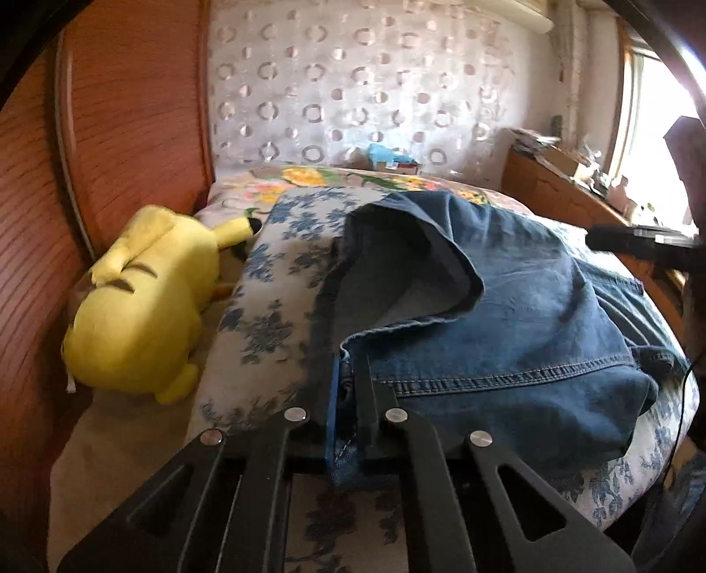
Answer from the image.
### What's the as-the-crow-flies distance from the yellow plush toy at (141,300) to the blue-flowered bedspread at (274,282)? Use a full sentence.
The actual distance between the yellow plush toy at (141,300) and the blue-flowered bedspread at (274,282) is close to 8.5 inches.

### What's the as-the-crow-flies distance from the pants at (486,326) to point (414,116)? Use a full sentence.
In the real scene, the pants at (486,326) and point (414,116) are separated by 78.4 inches, point to point.

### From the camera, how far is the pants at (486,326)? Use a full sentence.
As far as I can tell, the pants at (486,326) are 6.1 inches from the camera.

